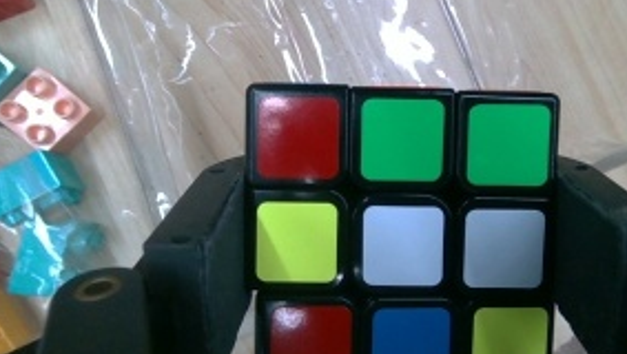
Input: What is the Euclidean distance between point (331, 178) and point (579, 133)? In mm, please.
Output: 255mm.
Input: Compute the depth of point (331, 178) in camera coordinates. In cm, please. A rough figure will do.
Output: 9cm.
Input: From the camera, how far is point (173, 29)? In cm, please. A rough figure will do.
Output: 26cm.
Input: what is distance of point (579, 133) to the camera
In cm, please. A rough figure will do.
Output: 29cm.
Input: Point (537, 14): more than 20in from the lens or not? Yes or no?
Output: No.
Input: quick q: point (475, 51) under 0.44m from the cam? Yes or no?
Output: Yes.
